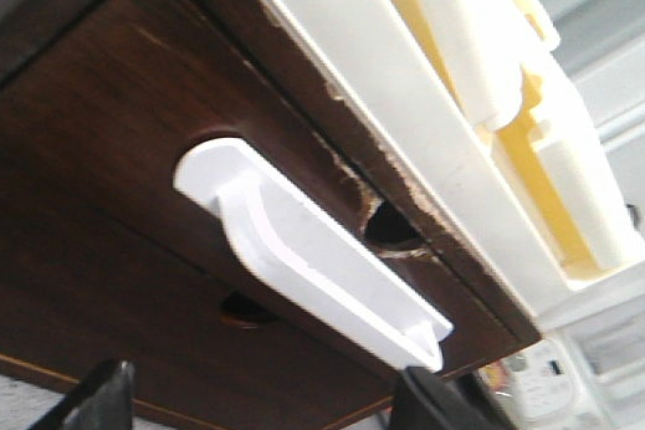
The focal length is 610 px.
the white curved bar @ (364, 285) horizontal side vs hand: Right
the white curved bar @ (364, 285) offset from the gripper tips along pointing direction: 0.156 m
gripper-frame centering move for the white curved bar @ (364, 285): Right: 0.047 m and down: 0.049 m
